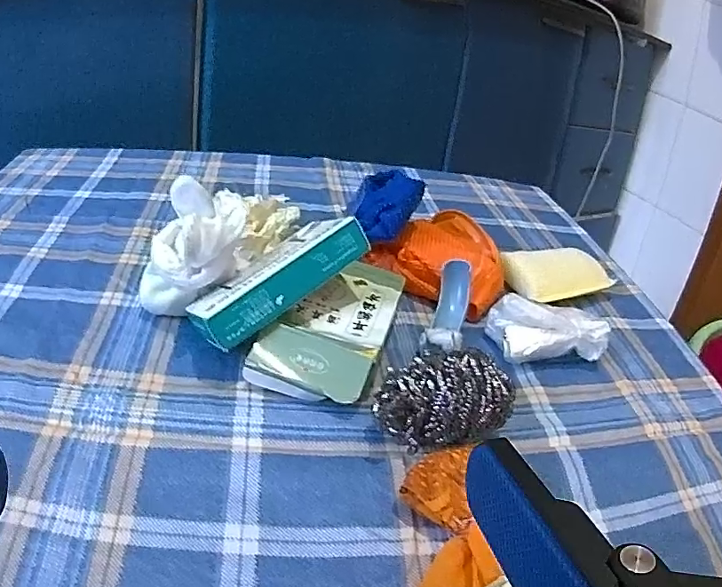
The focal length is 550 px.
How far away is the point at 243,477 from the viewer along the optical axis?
0.210 meters

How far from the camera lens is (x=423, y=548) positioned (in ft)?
0.646

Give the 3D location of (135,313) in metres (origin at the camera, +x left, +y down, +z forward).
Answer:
(0.126, 0.011, 0.289)

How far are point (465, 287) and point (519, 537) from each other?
0.788 ft

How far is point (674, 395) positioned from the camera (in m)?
0.303

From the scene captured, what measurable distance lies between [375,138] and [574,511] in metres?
0.823

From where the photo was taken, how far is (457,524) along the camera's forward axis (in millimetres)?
195

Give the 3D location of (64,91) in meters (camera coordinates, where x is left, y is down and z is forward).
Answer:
(0.345, -0.246, 0.554)

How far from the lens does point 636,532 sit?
21.3 centimetres

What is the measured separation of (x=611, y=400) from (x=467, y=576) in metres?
0.164

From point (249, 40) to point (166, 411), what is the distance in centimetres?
58.0

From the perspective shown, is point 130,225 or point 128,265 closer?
point 128,265

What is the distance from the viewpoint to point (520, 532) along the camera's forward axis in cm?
9.1

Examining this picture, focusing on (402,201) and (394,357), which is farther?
(402,201)

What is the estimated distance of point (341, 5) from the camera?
70.4cm

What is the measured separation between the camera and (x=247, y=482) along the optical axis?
20.8 cm

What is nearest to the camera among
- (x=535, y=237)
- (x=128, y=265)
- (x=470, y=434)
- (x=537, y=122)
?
(x=470, y=434)
